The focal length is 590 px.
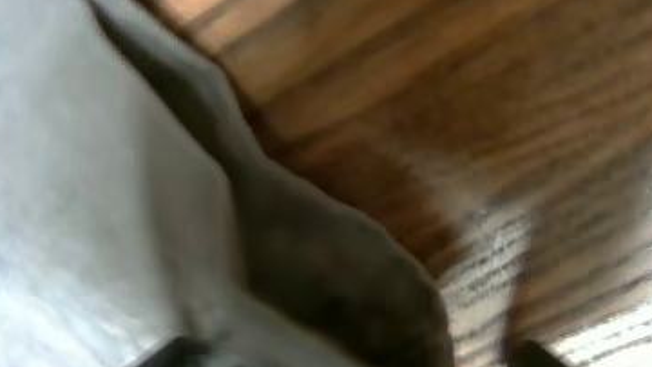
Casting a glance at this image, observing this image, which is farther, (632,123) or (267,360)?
(267,360)

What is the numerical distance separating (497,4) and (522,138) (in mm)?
19

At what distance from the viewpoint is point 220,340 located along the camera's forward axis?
0.113 meters

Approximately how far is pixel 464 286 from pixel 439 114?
0.102 feet

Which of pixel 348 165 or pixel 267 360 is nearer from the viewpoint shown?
pixel 348 165

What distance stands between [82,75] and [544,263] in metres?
0.077

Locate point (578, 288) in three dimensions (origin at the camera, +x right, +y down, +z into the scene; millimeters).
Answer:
(40, 16, 91)

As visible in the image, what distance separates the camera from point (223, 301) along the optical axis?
10.6cm

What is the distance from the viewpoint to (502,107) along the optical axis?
0.079 metres

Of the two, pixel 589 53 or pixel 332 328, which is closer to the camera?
pixel 589 53

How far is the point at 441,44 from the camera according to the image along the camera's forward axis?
0.253 ft

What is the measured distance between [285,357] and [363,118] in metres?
0.050

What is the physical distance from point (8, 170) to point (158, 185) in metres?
0.030

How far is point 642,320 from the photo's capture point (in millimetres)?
91

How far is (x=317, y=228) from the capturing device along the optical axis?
0.095 metres

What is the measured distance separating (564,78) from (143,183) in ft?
0.220

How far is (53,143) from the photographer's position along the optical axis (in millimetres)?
100

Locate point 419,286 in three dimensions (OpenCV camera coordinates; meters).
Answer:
(0.016, 0.017, 0.097)

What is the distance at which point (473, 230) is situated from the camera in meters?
0.091

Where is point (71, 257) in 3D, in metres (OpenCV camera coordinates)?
(-0.048, 0.014, 0.113)

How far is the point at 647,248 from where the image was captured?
8.5cm
